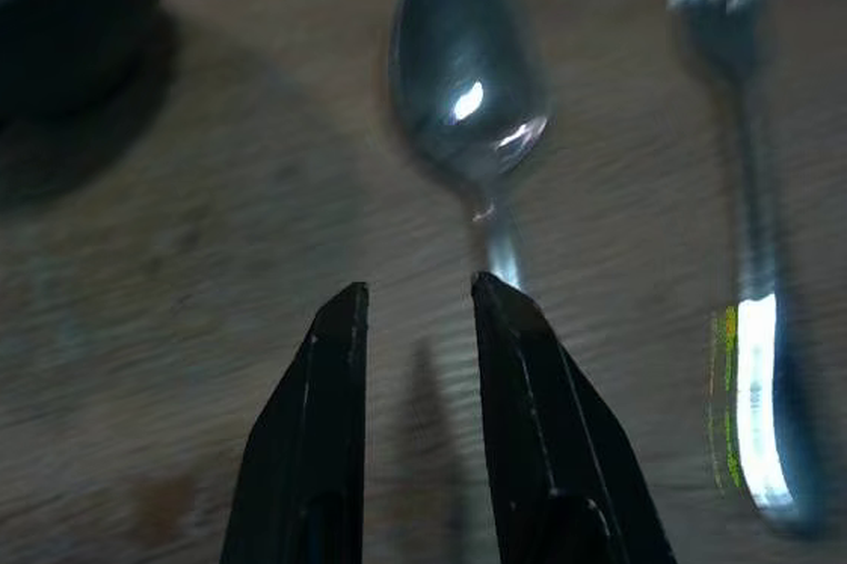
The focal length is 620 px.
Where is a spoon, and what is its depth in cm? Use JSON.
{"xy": [473, 109], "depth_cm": 15.8}
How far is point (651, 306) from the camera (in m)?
0.149
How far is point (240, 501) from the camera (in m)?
0.070
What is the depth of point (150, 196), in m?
0.163
